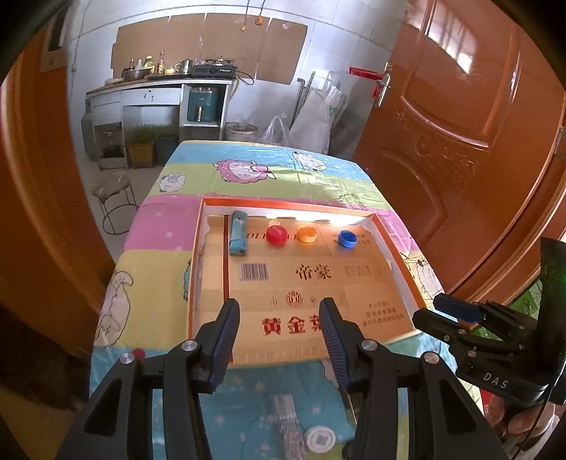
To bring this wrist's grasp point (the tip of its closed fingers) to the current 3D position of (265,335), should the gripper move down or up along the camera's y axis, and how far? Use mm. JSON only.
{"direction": "down", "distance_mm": 58}

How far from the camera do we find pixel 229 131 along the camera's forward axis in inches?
61.51

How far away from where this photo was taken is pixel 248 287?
0.802 ft

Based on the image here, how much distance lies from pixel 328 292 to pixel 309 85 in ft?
6.62

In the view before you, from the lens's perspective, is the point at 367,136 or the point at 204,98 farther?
the point at 204,98

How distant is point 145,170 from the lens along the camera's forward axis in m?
1.46

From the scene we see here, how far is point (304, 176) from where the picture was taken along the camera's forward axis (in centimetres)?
47.1

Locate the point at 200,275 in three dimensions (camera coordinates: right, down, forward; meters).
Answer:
(-0.094, 0.033, 0.239)

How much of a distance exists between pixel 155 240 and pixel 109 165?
6.170 feet

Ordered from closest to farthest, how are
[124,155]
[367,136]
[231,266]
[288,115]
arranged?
[231,266], [367,136], [124,155], [288,115]

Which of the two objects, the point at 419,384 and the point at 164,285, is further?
the point at 164,285

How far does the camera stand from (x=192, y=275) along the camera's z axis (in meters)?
0.22

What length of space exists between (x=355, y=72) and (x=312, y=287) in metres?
1.73

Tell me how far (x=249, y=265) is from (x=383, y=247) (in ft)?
0.75

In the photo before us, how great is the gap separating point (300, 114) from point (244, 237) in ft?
4.85

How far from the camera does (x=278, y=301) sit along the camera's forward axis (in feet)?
0.80

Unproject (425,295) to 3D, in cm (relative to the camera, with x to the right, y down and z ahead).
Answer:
(24.8, 8.3, 30.9)

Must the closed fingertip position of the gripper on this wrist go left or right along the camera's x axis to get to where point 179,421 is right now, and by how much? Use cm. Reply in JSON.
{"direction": "left", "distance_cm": 2.8}

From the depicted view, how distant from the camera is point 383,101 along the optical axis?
2.493 ft

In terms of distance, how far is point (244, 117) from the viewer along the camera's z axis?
5.677 ft

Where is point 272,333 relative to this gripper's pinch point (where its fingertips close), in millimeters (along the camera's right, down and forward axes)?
(-8, 57, 88)

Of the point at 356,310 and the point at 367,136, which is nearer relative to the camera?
the point at 356,310

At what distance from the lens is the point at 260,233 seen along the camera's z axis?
0.32 meters

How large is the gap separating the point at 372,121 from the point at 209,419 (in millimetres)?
1168

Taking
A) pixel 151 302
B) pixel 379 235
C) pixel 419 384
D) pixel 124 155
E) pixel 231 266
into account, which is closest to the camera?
pixel 419 384

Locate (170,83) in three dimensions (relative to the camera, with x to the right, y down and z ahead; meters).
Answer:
(-0.747, -1.109, 1.013)

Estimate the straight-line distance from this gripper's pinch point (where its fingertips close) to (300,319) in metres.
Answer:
0.12
